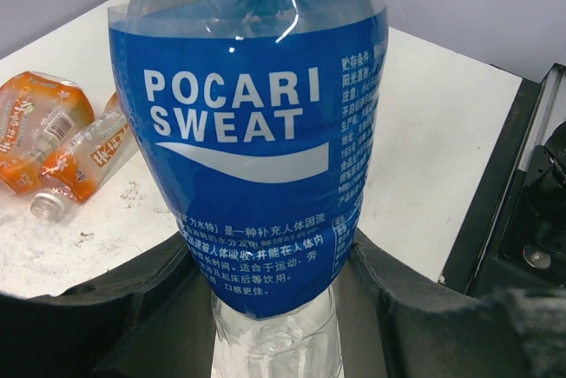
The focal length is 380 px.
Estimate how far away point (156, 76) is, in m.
0.068
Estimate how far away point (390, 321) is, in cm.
6.1
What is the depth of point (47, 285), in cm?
37.9
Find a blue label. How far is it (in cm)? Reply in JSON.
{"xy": [249, 108], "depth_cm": 6.8}
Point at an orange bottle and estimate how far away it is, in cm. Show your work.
Pixel: (75, 169)
Endpoints: (65, 144), (101, 182)
Span in the image = √((101 - 65)² + (182 - 144)²) = 52 px
True span ≈ 6.0 cm
Distance from the camera = focal length × true span / span in the image = 380 × 6.0 / 52 = 43.8 cm
